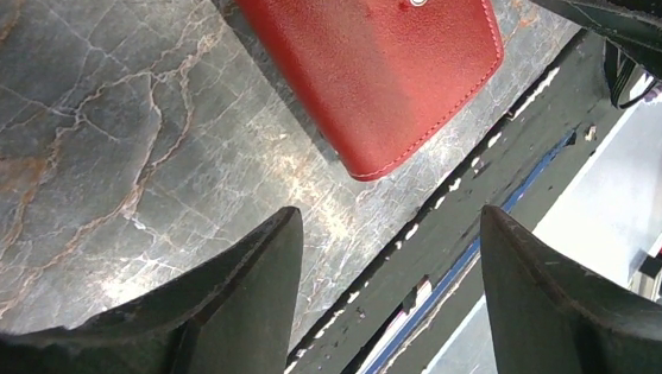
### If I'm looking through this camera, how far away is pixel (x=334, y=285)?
227 millimeters

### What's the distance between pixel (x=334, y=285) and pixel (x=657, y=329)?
174 millimeters

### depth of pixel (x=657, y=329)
59 millimeters

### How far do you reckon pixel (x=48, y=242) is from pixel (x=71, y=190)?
15 millimeters

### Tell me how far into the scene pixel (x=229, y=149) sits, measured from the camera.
159 millimeters

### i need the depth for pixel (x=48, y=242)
138 millimeters

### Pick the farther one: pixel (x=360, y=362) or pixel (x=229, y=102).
pixel (x=360, y=362)

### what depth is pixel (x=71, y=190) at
135 millimeters

